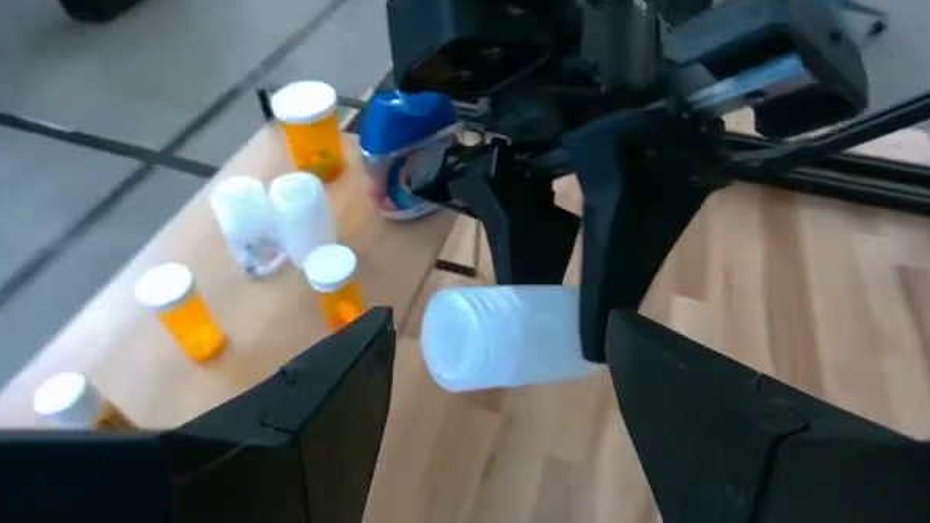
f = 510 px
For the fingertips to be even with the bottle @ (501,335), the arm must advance 5 cm.
